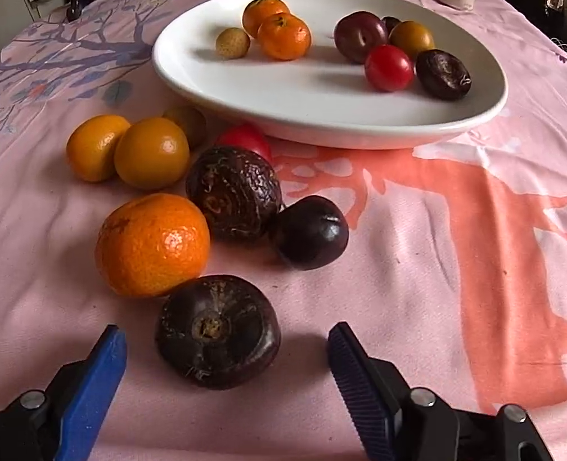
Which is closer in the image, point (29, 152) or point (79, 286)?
point (79, 286)

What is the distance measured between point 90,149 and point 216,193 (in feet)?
0.259

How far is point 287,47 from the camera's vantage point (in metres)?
0.218

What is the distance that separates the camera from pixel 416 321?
0.416 ft

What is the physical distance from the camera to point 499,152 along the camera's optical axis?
0.183 metres

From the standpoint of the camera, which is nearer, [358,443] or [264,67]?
[358,443]

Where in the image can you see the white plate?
(290, 109)

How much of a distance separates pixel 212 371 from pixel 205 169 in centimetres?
7.4

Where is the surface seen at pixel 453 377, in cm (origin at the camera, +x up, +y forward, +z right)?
(-5.4, 11.2, 6.7)

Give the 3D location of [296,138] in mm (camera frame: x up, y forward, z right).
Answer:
(44, 161, 7)

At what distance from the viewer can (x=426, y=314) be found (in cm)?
12.8

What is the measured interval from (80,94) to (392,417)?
0.967ft

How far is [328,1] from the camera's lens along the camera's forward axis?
28.5 centimetres

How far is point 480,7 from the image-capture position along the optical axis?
39.8 centimetres

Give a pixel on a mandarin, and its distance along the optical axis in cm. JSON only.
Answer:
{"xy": [153, 244], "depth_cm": 10.7}

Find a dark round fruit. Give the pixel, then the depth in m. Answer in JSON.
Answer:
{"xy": [216, 331], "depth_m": 0.104}

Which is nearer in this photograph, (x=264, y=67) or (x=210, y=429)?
(x=210, y=429)

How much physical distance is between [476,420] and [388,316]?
6.1cm

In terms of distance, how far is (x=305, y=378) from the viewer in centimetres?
11.4

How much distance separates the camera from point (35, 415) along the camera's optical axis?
5.6 centimetres
